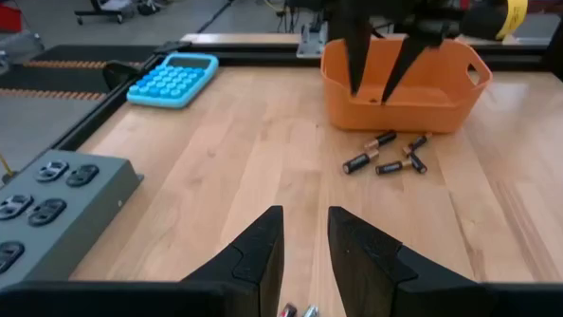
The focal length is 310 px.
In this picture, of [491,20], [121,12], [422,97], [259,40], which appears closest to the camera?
[491,20]

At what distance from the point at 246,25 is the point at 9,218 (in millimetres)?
3490

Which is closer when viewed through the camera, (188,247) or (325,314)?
(325,314)

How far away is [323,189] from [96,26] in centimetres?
444.4

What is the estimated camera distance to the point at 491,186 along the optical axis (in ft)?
1.090

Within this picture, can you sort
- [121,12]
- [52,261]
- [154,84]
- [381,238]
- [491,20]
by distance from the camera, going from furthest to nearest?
[121,12]
[154,84]
[52,261]
[491,20]
[381,238]

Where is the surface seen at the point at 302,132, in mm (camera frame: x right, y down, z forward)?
(30, -36, 430)

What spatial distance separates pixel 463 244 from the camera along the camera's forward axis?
11.09 inches

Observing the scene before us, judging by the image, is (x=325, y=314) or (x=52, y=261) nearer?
(x=325, y=314)

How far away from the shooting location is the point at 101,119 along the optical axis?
0.480 meters

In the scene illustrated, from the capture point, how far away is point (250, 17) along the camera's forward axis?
3.620 meters

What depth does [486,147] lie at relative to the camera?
38.2 centimetres

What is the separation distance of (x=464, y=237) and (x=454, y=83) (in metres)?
0.255

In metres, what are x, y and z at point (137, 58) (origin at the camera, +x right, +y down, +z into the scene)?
(-1.355, -0.942, 2.911)

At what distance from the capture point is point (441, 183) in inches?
13.42

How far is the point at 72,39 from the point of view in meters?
3.451

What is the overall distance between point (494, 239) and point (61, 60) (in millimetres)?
3754

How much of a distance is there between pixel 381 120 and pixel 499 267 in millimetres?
206

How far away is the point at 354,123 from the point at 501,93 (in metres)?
0.259

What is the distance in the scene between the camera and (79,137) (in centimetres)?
43.9

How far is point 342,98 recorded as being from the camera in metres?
0.384

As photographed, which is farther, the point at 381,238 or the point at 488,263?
the point at 488,263

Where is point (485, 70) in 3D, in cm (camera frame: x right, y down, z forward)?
(25.0, -10.7, 37.4)
